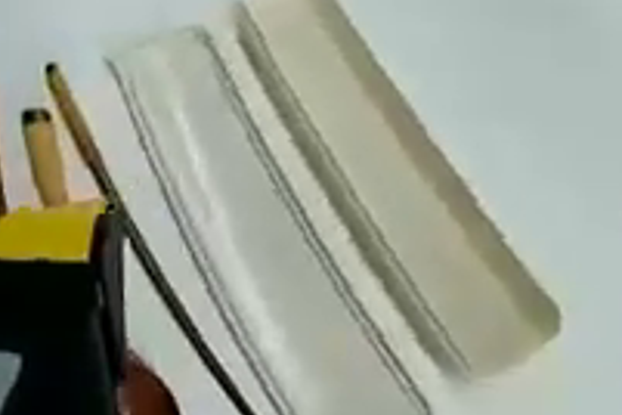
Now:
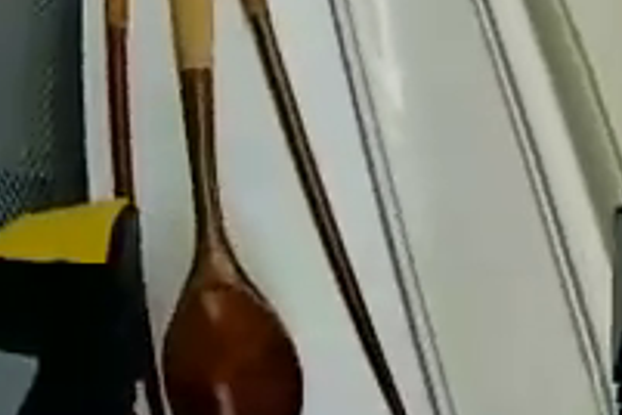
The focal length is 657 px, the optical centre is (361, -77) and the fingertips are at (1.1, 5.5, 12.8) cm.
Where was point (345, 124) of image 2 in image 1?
[174, 241]
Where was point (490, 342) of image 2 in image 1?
[316, 374]
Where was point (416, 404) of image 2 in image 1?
out of view
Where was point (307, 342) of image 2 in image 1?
[180, 391]
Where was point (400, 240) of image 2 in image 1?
[233, 317]
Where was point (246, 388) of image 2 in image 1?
out of view
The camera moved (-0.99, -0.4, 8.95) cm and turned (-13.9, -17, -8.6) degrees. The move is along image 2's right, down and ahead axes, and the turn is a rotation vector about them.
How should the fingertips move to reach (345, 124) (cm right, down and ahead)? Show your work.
Match in image 1: (174, 241)
Lens distortion: too large to triangulate
Depth by eye ≈ 21.1 cm
Right of the camera ≈ -0.5 cm
Down from the camera ≈ 6.7 cm
Offset = (right, down, depth) - fingertips = (-0.5, 6.7, 21.1) - (1.1, 5.5, 12.8) = (-1.6, 1.2, 8.3) cm
Would the fingertips close on that exact spot? no
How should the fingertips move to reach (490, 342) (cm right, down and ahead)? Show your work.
Match in image 1: (316, 374)
Lens distortion: too large to triangulate
Depth by eye ≈ 17.3 cm
Right of the camera ≈ 4.0 cm
Down from the camera ≈ 13.2 cm
Offset = (right, down, depth) - fingertips = (4.0, 13.2, 17.3) - (1.1, 5.5, 12.8) = (2.9, 7.7, 4.5) cm
Would the fingertips close on that exact spot? no
